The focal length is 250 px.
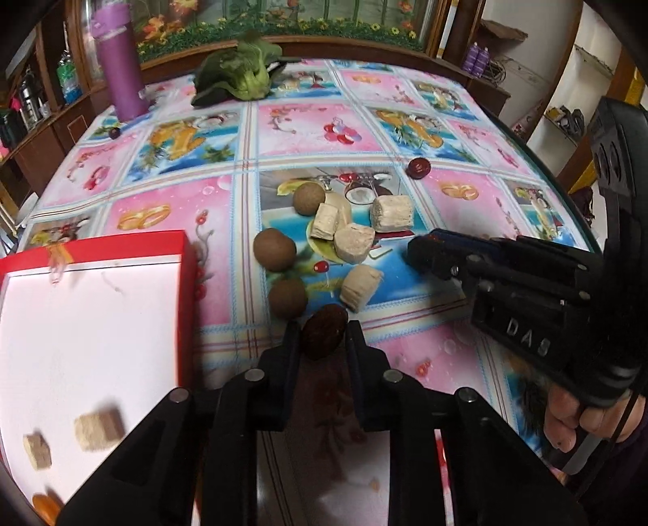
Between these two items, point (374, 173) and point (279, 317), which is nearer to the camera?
point (279, 317)

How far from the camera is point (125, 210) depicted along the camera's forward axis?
164 millimetres

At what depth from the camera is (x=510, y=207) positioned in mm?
219

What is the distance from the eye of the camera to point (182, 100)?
0.924ft

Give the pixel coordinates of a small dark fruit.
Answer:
(114,132)

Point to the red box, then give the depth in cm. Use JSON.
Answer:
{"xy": [122, 243], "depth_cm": 11.9}

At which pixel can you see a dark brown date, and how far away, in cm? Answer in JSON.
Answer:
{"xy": [324, 338], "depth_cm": 11.2}

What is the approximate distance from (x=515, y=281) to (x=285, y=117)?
10.91 inches

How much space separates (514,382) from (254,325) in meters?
0.180

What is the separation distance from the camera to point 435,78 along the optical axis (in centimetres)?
40.1

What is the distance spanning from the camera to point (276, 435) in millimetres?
103

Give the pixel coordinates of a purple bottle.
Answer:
[120,61]

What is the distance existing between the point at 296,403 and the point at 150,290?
11.0cm

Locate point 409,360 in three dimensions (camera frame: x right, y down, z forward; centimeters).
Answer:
(5.0, 5.3, 12.9)

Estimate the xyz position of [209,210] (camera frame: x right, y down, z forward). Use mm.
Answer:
(-83, -42, 170)

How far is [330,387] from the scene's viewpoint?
0.118 m

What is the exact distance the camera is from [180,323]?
10.3cm

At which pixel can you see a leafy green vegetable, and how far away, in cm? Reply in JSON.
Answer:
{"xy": [239, 73], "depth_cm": 22.9}

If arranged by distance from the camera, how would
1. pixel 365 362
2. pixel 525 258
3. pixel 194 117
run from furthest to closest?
pixel 194 117 > pixel 525 258 > pixel 365 362

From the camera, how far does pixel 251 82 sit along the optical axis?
0.242 meters

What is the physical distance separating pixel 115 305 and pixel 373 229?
0.598 ft

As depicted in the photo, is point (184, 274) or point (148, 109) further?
point (148, 109)
